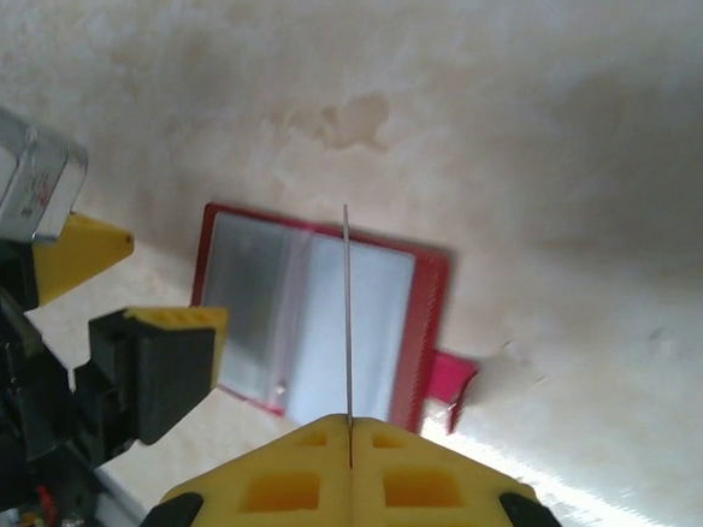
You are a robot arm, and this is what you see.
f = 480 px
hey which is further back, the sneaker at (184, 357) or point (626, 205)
I can't tell, because I don't see any sneaker.

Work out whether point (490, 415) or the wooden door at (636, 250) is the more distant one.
This image doesn't seem to have a wooden door in it.

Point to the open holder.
(326, 318)

